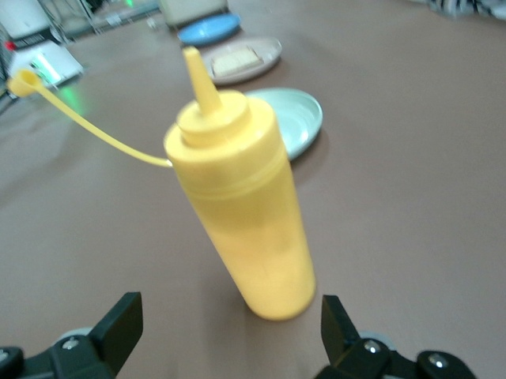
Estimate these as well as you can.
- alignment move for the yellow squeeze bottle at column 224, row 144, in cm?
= left: 0.4 and up: 8.3
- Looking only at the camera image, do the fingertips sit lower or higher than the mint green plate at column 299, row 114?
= Lower
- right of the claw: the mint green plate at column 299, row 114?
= Yes
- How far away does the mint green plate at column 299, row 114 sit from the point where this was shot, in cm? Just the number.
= 45.0
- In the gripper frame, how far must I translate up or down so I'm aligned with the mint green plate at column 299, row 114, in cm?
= up: 13.9
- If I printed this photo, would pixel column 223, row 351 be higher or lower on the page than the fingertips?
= Lower
